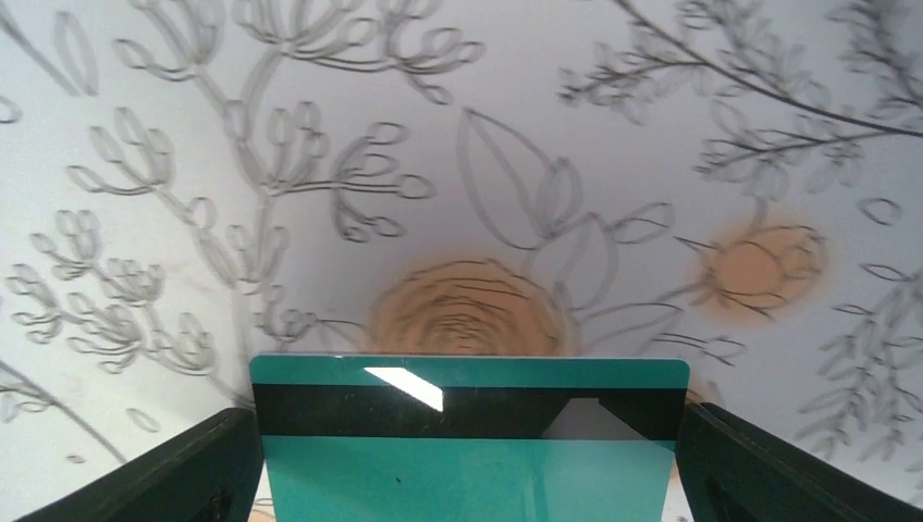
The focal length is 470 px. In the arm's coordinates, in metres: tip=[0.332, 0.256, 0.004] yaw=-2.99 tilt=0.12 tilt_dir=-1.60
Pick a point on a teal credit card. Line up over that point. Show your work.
Teal credit card: at (428, 439)
Going straight down, the gripper lands at: (473, 431)
Offset right in the picture ≈ -0.009 m
Offset up in the picture ≈ 0.000 m
Picture right, in the arm's axes = (cos(yaw), sin(yaw)) = (cos(-2.99), sin(-2.99)) = (-0.989, -0.151)
Picture up, in the arm's axes = (-sin(yaw), cos(yaw)) = (0.151, -0.989)
Move = offset right * picture right + offset up * picture up = -0.009 * (-0.989, -0.151) + 0.000 * (0.151, -0.989) = (0.009, 0.001) m
New position = tip + move = (0.332, 0.256) + (0.009, 0.001) = (0.341, 0.257) m
Distance to move = sqrt(0.009^2 + 0.001^2) = 0.009 m
Lined up before moving (within 0.02 m)? 0.009 < 0.02, so yes
